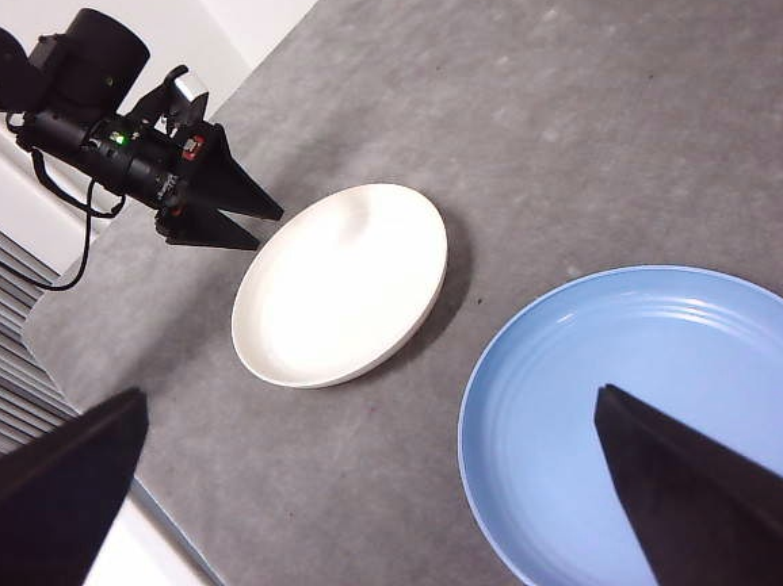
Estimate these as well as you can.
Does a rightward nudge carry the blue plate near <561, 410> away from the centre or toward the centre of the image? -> away from the centre
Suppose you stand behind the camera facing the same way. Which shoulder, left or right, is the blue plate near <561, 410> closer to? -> right
